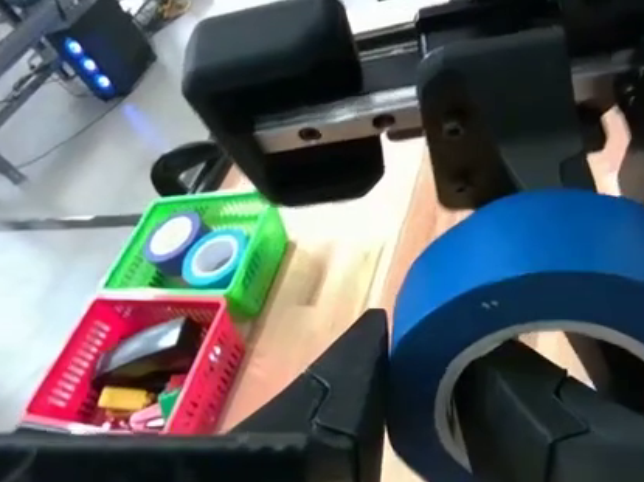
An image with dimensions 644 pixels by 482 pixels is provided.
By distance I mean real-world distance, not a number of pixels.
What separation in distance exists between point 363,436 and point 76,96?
3.620m

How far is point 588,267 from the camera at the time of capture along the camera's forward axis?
2.83 inches

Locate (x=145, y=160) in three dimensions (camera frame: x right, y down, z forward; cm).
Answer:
(-81.6, -37.3, 244.6)

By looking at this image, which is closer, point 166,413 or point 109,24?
point 166,413

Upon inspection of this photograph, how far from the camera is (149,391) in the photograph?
0.420 meters

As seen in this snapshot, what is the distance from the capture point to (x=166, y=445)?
0.036 meters

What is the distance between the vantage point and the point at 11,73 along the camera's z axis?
321.7cm

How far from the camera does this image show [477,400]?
0.079 meters

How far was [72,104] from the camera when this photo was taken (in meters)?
3.222

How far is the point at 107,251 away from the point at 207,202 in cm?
181.1

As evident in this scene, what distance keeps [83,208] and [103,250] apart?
37.0 cm

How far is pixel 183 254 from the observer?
46.8 cm

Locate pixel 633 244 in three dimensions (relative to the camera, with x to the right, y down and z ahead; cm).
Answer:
(5.1, 0.0, 7.7)

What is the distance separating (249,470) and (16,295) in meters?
2.557

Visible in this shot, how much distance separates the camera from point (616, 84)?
10.9cm

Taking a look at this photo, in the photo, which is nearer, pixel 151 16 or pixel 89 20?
pixel 89 20

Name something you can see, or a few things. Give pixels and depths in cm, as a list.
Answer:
- roll [554,296]: 7.4 cm

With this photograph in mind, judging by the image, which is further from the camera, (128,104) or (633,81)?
(128,104)
